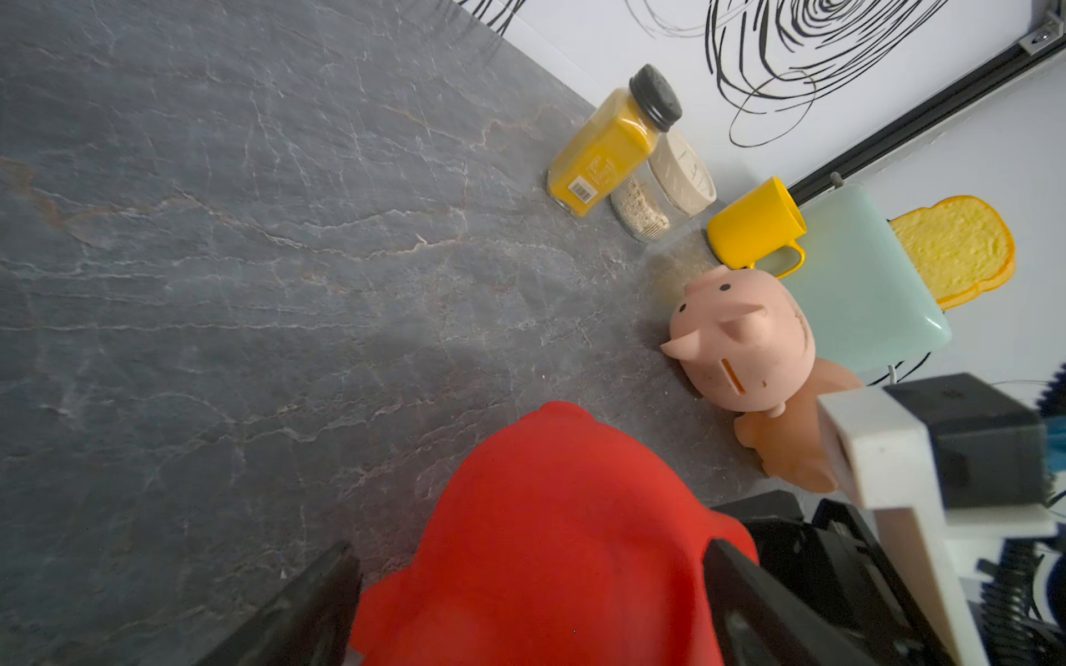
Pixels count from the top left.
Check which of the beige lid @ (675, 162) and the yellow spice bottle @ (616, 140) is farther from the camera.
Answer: The beige lid.
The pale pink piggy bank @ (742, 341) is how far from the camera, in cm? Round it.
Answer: 28 centimetres.
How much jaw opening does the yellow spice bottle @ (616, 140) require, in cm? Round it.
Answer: 5 centimetres.
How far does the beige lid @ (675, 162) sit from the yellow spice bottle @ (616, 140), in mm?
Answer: 87 millimetres.
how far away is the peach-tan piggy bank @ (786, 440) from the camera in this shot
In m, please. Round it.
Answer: 0.32 metres.
